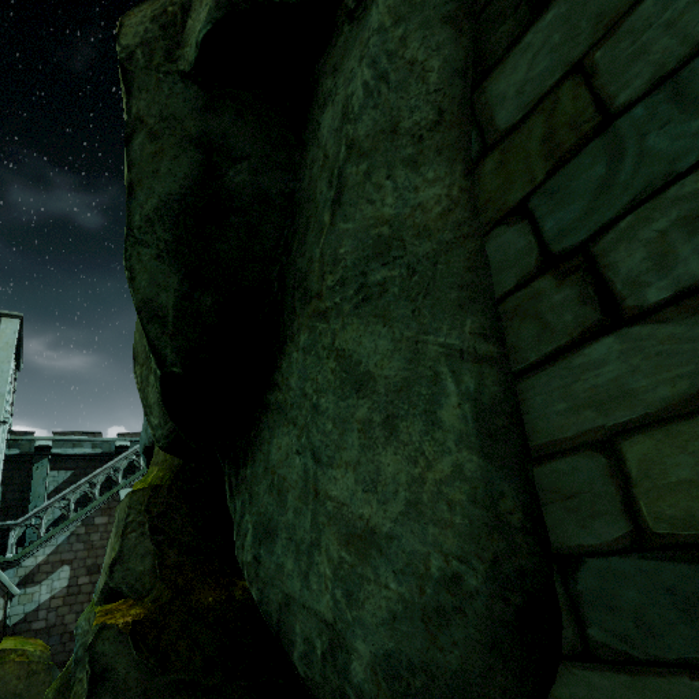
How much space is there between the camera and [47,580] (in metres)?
17.2

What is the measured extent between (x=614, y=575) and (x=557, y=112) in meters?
2.20

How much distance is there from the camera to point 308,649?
109 inches

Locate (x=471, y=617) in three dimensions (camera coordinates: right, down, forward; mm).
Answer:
(610, 1337, 2058)

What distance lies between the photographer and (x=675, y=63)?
6.02ft

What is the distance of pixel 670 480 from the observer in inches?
62.8

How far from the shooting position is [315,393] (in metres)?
3.23

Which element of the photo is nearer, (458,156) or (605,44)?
(605,44)

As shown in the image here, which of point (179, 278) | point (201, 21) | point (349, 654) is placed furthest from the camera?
point (201, 21)

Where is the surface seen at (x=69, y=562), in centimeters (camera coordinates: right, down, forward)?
(-1140, 877, 1779)

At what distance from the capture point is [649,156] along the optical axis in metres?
1.86

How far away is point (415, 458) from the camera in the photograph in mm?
2463

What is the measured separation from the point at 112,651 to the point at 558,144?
575 cm

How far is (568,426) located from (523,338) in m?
0.50

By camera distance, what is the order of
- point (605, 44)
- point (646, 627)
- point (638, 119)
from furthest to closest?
point (605, 44), point (638, 119), point (646, 627)

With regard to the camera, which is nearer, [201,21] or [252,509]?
[252,509]

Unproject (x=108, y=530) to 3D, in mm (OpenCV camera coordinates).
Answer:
(-10438, 7930, 19017)

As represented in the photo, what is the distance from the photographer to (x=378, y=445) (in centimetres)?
267

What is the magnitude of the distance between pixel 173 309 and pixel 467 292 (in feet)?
8.09

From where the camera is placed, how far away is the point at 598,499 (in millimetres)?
1802

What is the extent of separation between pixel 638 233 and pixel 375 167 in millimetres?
1835

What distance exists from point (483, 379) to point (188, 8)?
16.1 feet

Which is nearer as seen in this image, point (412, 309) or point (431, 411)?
point (431, 411)
